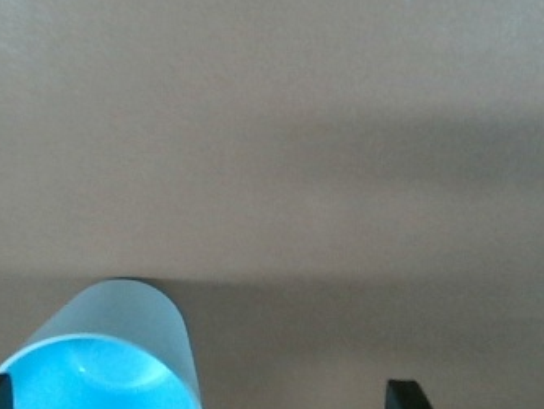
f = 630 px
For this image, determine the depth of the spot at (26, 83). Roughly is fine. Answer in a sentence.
The range from the camera to the spot at (26, 83) is 26 cm.
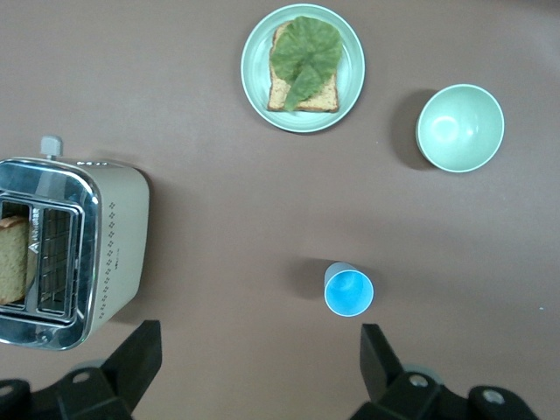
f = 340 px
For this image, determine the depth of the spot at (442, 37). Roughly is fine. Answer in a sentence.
The range from the camera to the spot at (442, 37) is 56 cm.
